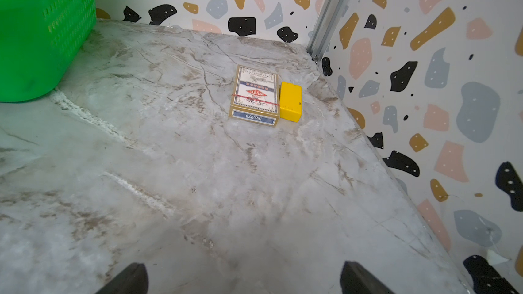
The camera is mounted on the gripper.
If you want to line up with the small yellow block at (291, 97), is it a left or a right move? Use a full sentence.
In this image, the small yellow block at (291, 97) sits on the gripper's right.
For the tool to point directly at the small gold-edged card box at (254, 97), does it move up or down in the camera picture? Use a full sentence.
To be aimed dead at the small gold-edged card box at (254, 97), I should move in my camera view up.
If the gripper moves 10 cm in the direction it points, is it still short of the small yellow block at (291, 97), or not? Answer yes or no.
Yes
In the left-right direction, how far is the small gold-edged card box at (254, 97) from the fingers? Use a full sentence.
The lateral shift required before the jaws line up with the small gold-edged card box at (254, 97) is 0.9 cm to the right.
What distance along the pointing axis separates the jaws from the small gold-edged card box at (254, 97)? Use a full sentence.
The remaining forward travel before the fingers are even with the small gold-edged card box at (254, 97) is 19.2 cm.
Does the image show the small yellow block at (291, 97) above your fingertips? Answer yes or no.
Yes.
